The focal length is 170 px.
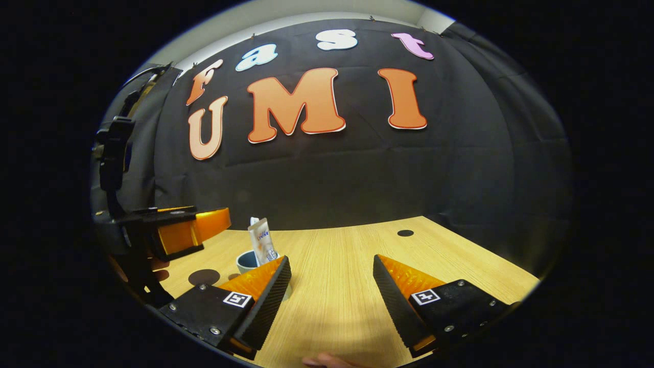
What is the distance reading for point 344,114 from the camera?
0.496m

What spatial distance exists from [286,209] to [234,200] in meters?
0.240

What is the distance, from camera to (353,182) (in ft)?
1.826

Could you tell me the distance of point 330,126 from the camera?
0.508m

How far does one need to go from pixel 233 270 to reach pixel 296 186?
378mm

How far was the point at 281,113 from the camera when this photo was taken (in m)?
0.502

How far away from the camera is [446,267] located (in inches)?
8.84

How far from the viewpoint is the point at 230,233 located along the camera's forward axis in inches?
22.79

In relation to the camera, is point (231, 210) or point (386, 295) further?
point (231, 210)

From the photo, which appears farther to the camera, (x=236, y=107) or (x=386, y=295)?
(x=236, y=107)

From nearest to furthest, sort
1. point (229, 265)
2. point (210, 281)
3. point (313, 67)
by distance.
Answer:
point (210, 281), point (229, 265), point (313, 67)

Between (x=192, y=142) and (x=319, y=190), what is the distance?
2.207 ft

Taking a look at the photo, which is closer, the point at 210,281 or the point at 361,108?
the point at 210,281

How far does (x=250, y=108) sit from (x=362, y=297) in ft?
2.360

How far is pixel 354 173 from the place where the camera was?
548 millimetres

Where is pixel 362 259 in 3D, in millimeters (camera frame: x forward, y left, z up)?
(344, -80, -188)

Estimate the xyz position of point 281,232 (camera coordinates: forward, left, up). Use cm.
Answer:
(59.3, 18.1, -19.5)

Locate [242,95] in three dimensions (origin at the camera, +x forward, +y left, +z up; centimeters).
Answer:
(49.0, 34.5, 42.3)

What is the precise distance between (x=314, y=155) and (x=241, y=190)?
33.5 cm

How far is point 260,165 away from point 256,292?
1.806 ft

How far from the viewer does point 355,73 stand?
450mm

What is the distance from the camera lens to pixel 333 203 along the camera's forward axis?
581mm

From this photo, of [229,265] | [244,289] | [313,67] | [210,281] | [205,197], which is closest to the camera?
[244,289]
